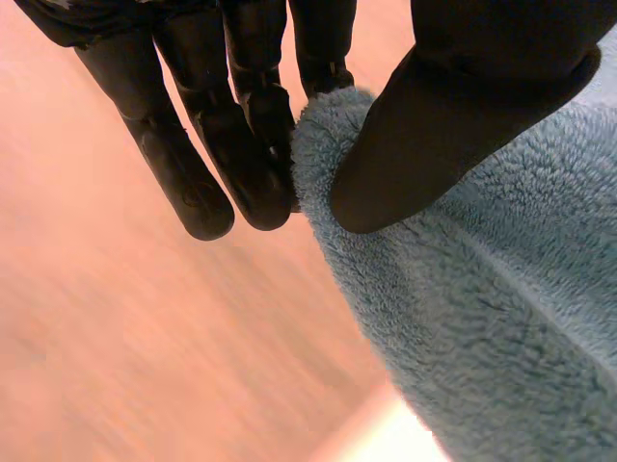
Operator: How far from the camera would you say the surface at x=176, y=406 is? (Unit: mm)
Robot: 537 millimetres
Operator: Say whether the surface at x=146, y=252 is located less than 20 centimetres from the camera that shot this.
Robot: No
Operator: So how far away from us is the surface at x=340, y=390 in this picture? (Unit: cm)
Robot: 62.7 centimetres
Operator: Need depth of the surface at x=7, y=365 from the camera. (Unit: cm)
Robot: 47.3 centimetres
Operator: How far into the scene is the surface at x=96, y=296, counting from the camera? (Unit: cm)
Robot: 52.3 centimetres
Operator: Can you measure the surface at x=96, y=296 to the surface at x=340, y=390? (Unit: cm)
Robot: 40.2 centimetres
